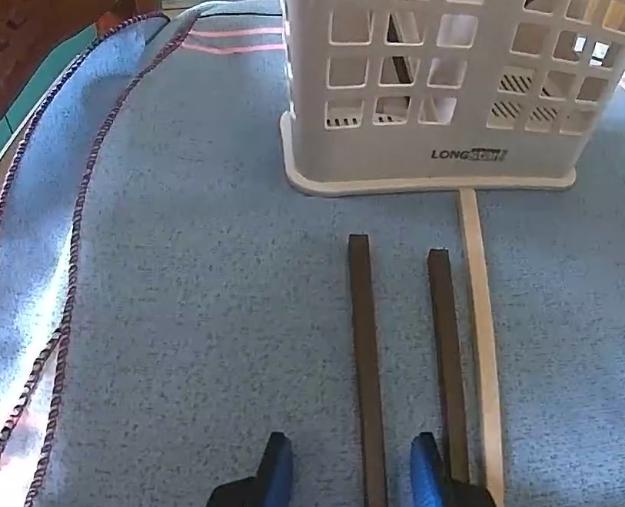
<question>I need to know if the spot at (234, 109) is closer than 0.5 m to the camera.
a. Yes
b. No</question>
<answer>a</answer>
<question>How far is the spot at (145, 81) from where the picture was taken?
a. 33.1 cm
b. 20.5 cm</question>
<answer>b</answer>
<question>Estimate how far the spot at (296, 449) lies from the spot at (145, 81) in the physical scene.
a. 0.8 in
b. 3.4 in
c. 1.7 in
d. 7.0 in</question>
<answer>d</answer>
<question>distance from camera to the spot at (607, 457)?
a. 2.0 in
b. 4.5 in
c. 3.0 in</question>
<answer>b</answer>
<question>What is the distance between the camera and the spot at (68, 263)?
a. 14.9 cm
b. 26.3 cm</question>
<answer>a</answer>
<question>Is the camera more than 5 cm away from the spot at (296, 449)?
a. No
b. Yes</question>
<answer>b</answer>
